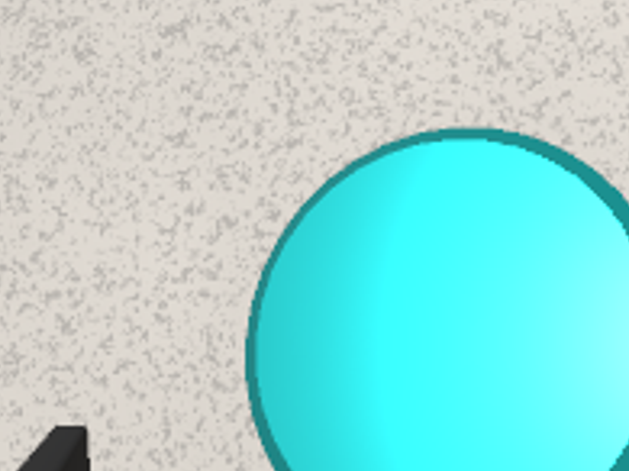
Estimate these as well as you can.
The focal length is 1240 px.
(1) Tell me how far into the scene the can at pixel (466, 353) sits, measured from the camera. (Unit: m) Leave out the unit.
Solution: 0.232
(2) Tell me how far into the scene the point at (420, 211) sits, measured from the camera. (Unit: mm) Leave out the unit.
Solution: 242
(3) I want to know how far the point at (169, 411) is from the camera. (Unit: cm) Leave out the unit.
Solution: 28.9
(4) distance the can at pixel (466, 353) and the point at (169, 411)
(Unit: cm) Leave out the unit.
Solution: 8.5
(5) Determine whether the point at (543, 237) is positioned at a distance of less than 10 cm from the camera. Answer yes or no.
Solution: no
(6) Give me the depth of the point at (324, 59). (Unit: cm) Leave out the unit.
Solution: 29.7
